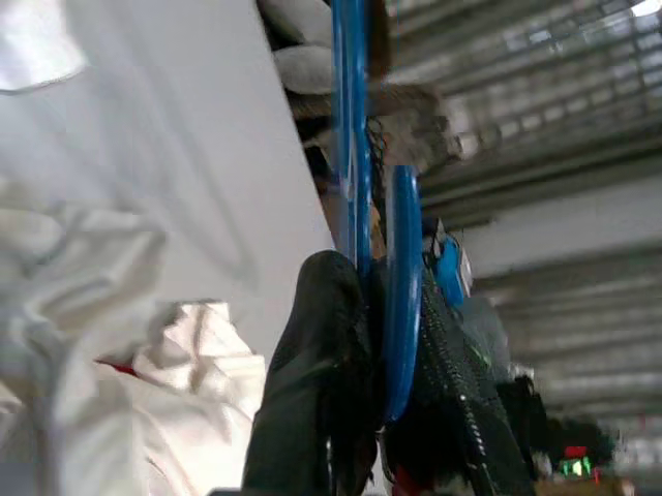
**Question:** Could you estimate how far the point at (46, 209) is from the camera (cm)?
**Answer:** Approx. 20.3 centimeters.

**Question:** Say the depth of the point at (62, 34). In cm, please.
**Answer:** Approx. 22.9 centimeters.

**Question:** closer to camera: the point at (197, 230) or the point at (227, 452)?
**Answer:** The point at (227, 452).

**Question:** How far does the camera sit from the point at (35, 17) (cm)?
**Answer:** Approx. 20.5 centimeters.

